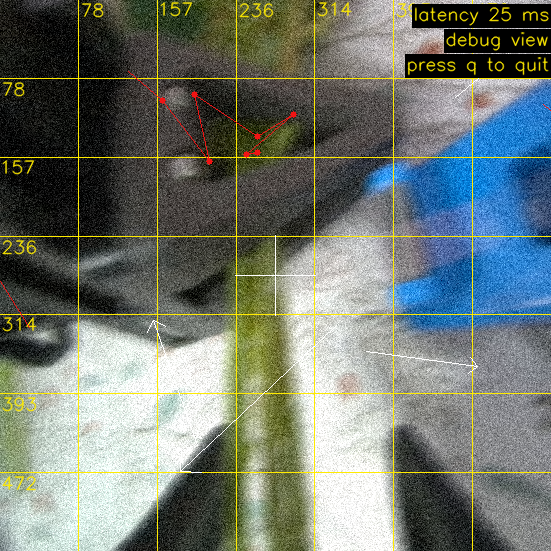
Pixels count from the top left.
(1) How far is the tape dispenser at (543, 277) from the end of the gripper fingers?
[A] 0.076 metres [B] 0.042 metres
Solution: [A] 0.076 metres
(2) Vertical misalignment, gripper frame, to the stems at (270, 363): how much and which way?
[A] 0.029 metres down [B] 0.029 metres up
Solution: [B] 0.029 metres up
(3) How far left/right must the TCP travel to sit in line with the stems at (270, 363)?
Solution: 0.012 metres to the left
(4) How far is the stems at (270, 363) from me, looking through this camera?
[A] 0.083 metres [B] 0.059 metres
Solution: [A] 0.083 metres
